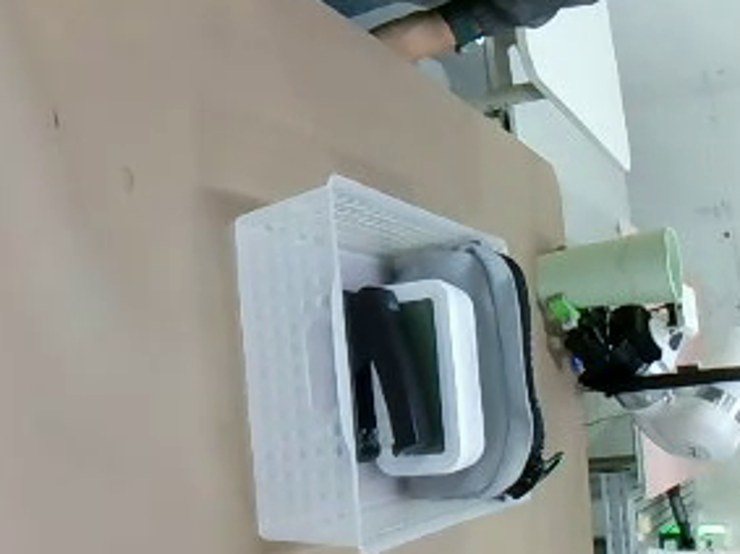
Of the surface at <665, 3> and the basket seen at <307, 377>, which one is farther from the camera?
the surface at <665, 3>

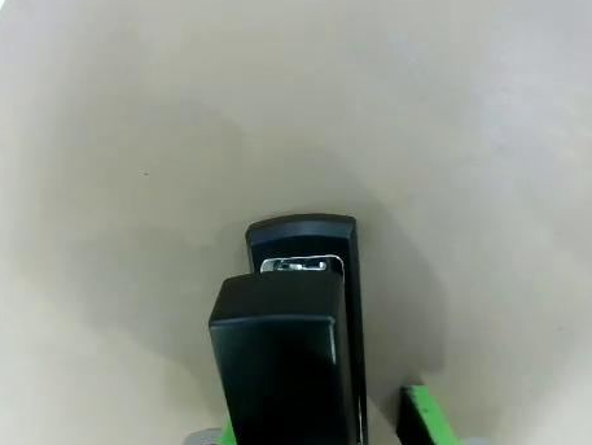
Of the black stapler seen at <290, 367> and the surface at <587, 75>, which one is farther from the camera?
the surface at <587, 75>

